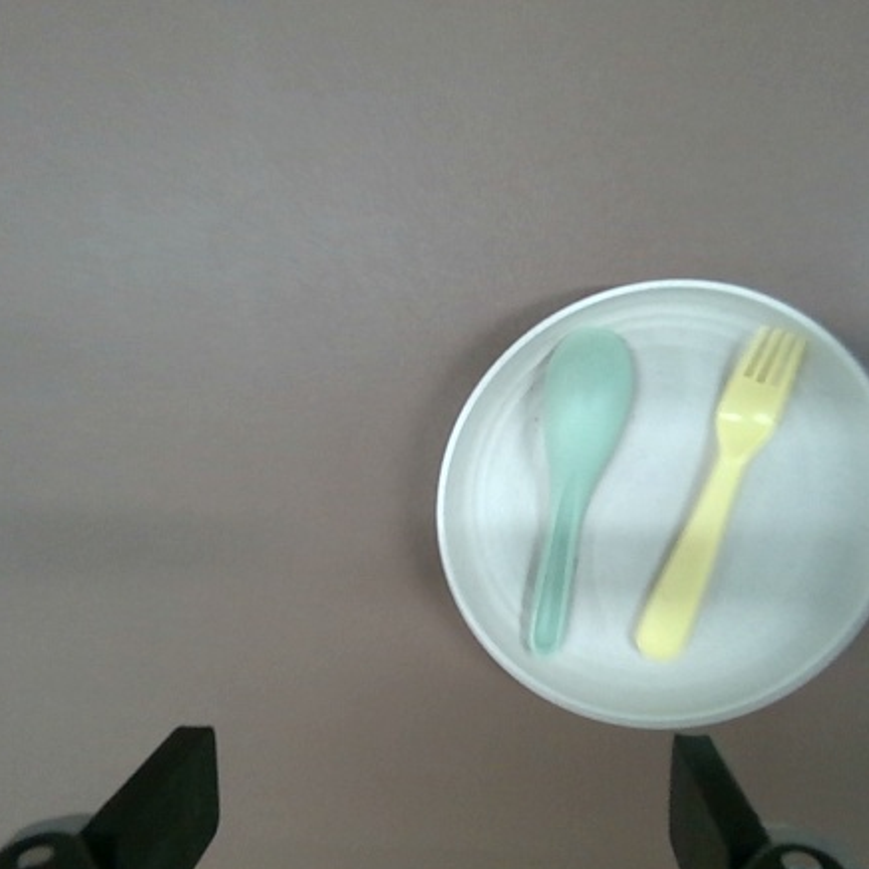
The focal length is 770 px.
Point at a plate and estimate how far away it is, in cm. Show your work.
Location: (798, 581)
Endpoints: (671, 281), (671, 728)
Apparent size = 728 - 281 = 447 px
Physical size ≈ 20.3 cm
Distance = focal length × physical size / apparent size = 770 × 20.3 / 447 = 35.0 cm
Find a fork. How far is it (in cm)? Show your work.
Location: (754, 396)
Endpoints: (651, 657), (781, 331)
Apparent size = √((781 - 651)² + (657 - 331)²) = 351 px
Physical size ≈ 16.0 cm
Distance = focal length × physical size / apparent size = 770 × 16.0 / 351 = 35.1 cm
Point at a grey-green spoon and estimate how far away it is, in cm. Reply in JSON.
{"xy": [591, 362], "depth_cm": 32.7}
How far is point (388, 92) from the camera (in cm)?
31.7
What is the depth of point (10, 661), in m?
0.381
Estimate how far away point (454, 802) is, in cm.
39.3
